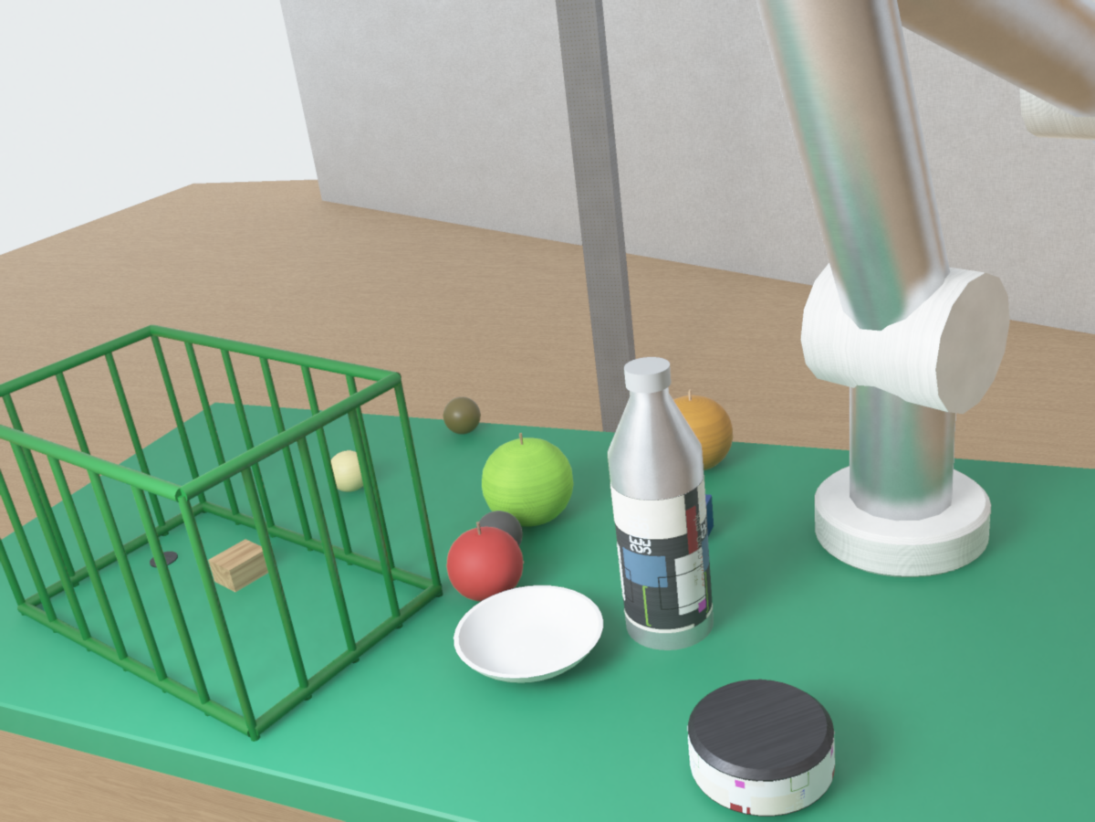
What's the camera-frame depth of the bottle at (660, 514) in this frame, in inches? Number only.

28

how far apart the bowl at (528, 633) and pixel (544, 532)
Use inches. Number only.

6

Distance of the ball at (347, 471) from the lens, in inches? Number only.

40

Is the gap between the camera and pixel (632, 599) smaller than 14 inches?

Nope

